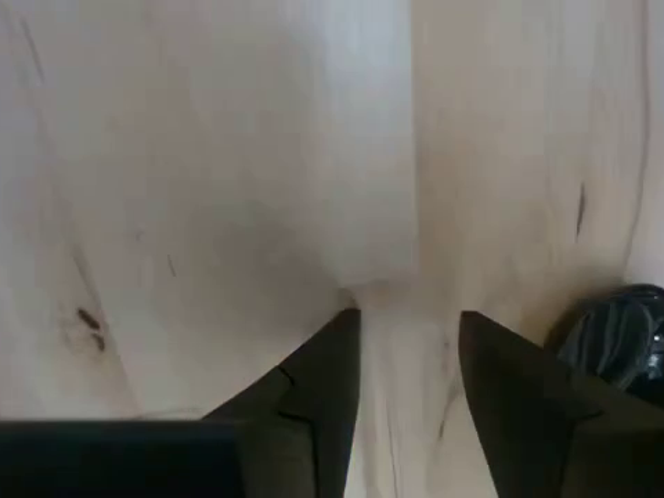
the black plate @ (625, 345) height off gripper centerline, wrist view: down by 0.3 inches
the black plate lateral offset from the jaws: right by 2.2 inches
